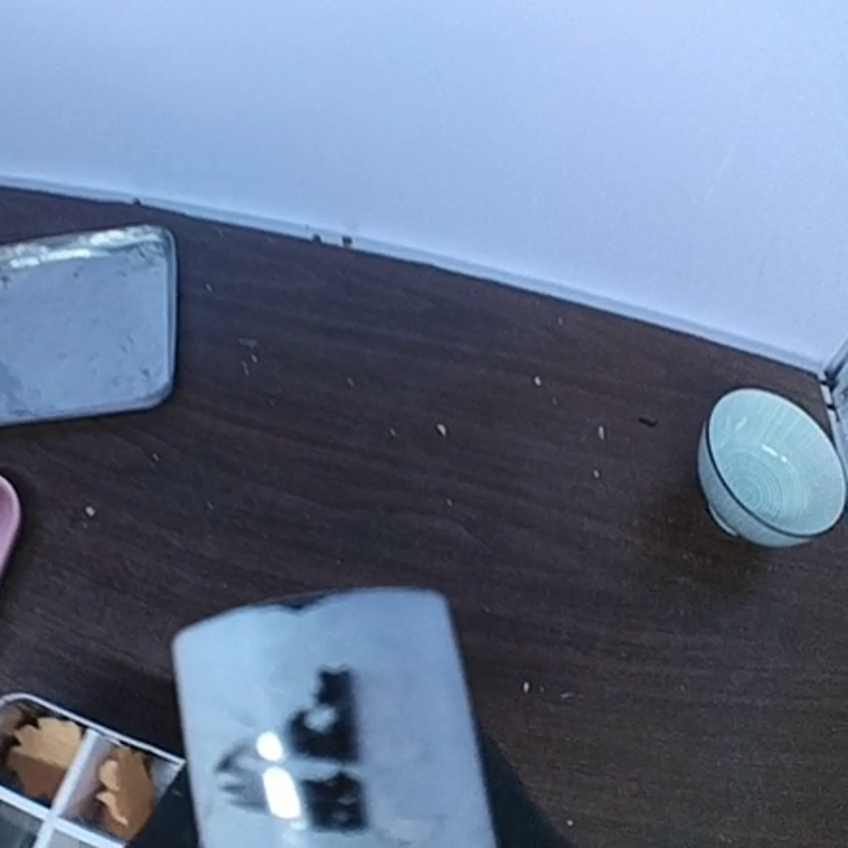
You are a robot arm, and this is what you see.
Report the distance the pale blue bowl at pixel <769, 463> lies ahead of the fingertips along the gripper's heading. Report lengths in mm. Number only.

264

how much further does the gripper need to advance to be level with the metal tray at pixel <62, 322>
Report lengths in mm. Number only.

376

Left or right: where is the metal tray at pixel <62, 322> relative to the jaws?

left

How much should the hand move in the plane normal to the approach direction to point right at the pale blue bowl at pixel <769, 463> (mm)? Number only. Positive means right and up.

[+297, -118]

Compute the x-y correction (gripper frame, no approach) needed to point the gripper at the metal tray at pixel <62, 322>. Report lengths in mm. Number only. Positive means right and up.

[-208, -58]

